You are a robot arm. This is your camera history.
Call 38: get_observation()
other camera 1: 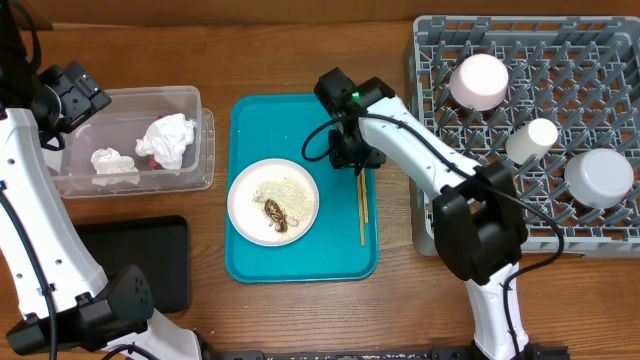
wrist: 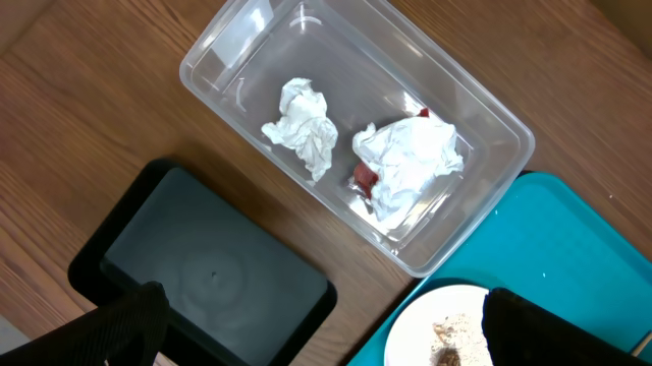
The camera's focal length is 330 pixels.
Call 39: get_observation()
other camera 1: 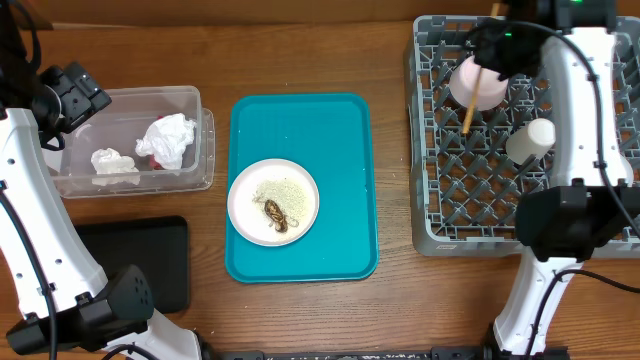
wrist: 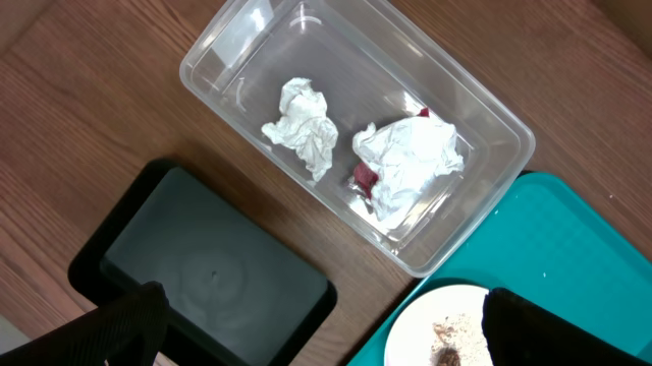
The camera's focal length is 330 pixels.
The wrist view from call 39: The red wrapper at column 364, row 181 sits 38.0 cm from the camera.
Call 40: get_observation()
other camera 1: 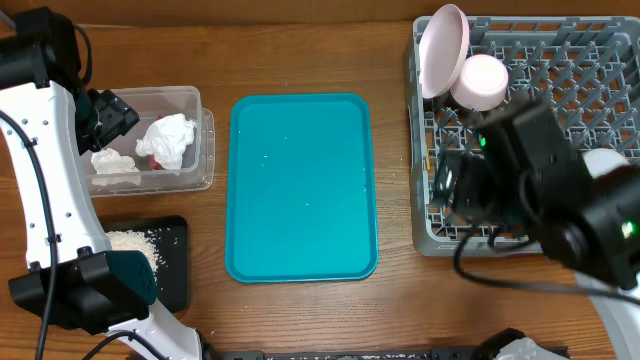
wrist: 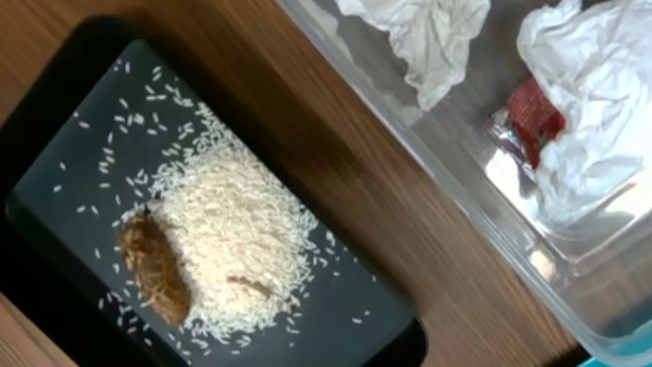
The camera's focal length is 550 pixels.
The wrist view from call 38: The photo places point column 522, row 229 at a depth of 42.7 cm.
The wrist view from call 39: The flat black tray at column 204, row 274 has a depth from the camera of 41.3 cm.
